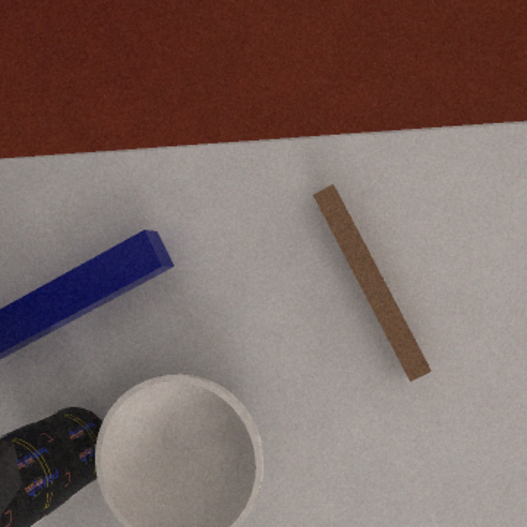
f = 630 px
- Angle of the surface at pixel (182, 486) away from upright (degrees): 40
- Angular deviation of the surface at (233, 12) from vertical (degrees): 90
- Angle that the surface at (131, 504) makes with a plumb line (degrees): 14
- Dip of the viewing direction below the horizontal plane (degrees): 79
